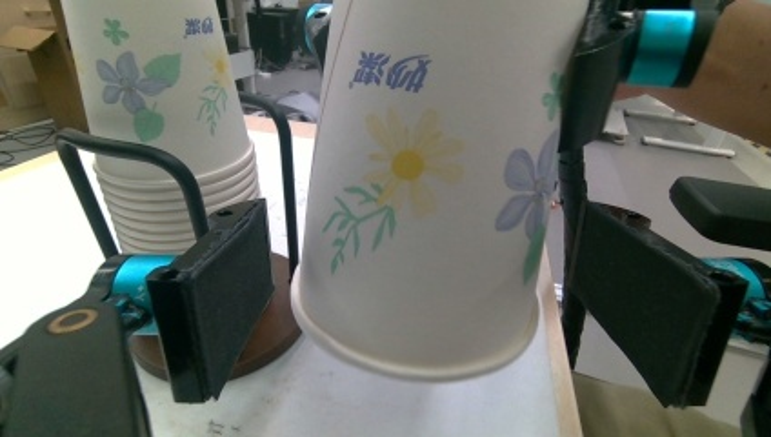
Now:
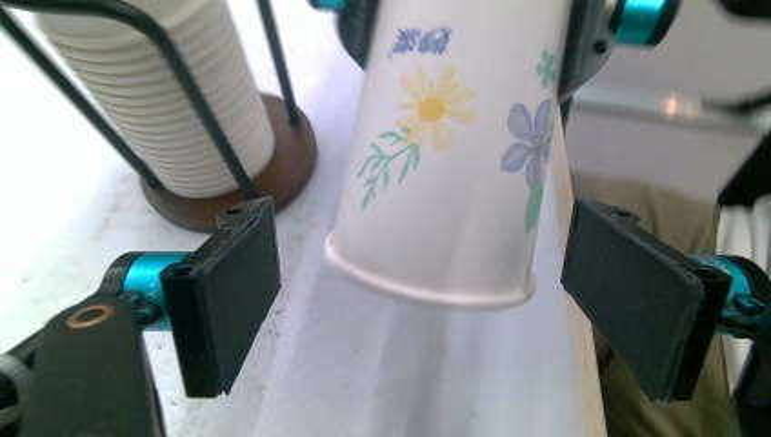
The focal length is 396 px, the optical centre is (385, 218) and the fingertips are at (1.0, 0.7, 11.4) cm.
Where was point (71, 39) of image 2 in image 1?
[116, 178]
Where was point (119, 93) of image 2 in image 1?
[138, 227]
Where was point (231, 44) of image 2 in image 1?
[251, 195]
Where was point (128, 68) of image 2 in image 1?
[155, 206]
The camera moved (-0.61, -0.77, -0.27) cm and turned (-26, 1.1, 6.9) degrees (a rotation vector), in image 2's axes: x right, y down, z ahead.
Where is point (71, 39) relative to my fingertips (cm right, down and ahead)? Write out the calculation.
Match in image 1: (116, 178)
Lens distortion: small
With the camera's turn undone = (116, 178) rotated by (26, -1.1, -6.9) degrees = (48, 13)
Parallax in y = 13 - 39 = -26 px
Pixels from centre = 13 - 218 = -205 px
Depth = (focal length · move down - pixels from centre · move ahead) / parallax = (396 · (-0.77) - (-205) · (-0.27)) / (-26) = (-304.92 - 55.35) / (-26) = -360.27 / (-26) = 13.9 cm
Right of the camera ≈ -11.2 cm
Down from the camera ≈ -6.3 cm
From the fingertips = (right, down, depth) - fingertips = (-11.2, -6.3, 13.9) - (1.0, 0.7, 11.4) = (-12.2, -7.0, 2.5) cm
Would closing now pinch that exact spot? no
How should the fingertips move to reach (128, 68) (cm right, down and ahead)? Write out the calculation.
Match in image 1: (155, 206)
Lens distortion: small, but the shift is too small to rely on once the turn is undone
Depth ≈ 15.4 cm
Right of the camera = (x - centre x) · depth / focal length = (128 - 385) · 15.4 / 396 = -10.0 cm
Down from the camera = (y - centre y) · depth / focal length = (68 - 218) · 15.4 / 396 = -5.8 cm
From the fingertips = (right, down, depth) - fingertips = (-10.0, -5.8, 15.4) - (1.0, 0.7, 11.4) = (-11.0, -6.5, 4.0) cm
Would closing now pinch that exact spot? no
